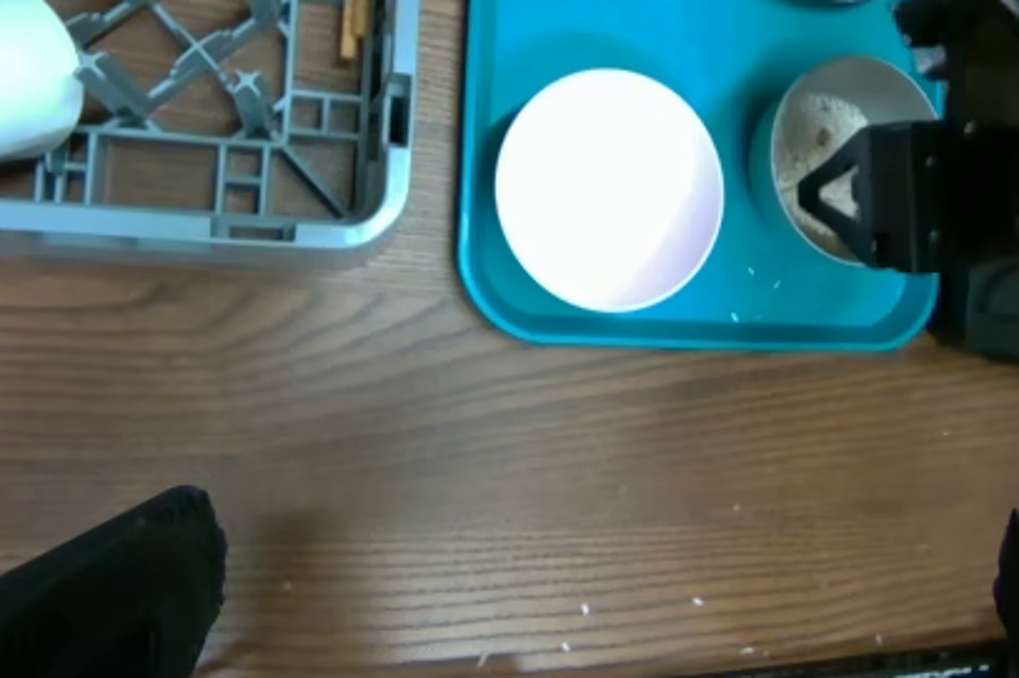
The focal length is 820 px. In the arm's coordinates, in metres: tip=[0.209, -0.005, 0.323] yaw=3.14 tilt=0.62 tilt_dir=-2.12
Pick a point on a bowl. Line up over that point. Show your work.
Bowl: at (607, 176)
Where the gripper would land: (374, 348)
Error right in the image: about 0.114 m
Error up in the image: about 0.091 m
Image right, in the arm's axes = (cos(yaw), sin(yaw)) = (cos(3.14), sin(3.14)) = (-1.000, 0.002)
Image up, in the arm's axes = (-sin(yaw), cos(yaw)) = (-0.002, -1.000)
Move = error right * image right + error up * image up = 0.114 * (-1.000, 0.002) + 0.091 * (-0.002, -1.000) = (-0.114, -0.091) m
Target = tip + move = (0.209, -0.005) + (-0.114, -0.091) = (0.095, -0.096) m
Length of the move = sqrt((-0.114)^2 + (-0.091)^2) = 0.146 m
Already lined up (within 0.02 m)? 0.146 >= 0.02, so no
